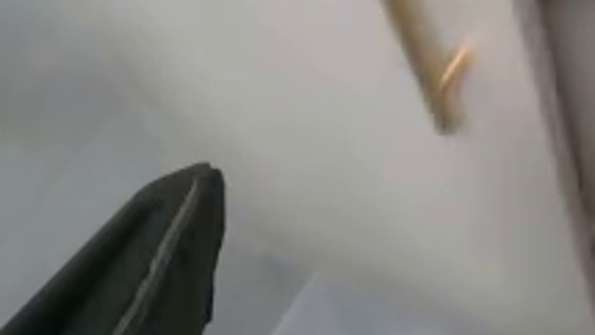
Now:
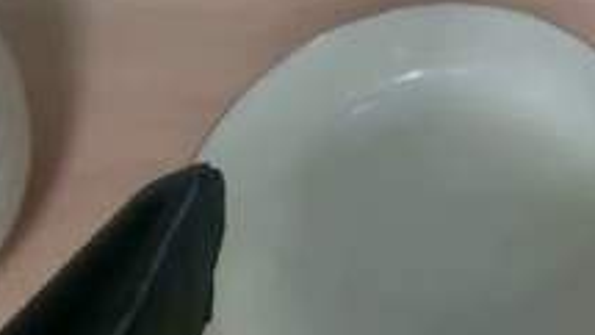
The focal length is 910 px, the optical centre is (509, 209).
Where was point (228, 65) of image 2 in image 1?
out of view
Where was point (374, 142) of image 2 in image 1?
out of view
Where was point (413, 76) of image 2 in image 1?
out of view
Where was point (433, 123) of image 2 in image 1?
out of view
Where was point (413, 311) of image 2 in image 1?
out of view
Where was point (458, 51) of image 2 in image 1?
out of view
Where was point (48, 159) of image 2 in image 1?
out of view
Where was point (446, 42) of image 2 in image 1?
out of view
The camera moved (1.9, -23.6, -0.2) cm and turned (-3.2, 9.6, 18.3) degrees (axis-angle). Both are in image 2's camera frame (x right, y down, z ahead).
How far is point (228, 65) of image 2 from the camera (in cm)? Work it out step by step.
Match in image 1: out of view, so can't triangulate
Depth by eye ≈ 31.4 cm
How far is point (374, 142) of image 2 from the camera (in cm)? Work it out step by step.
Match in image 1: out of view, so can't triangulate
Depth by eye ≈ 28.1 cm
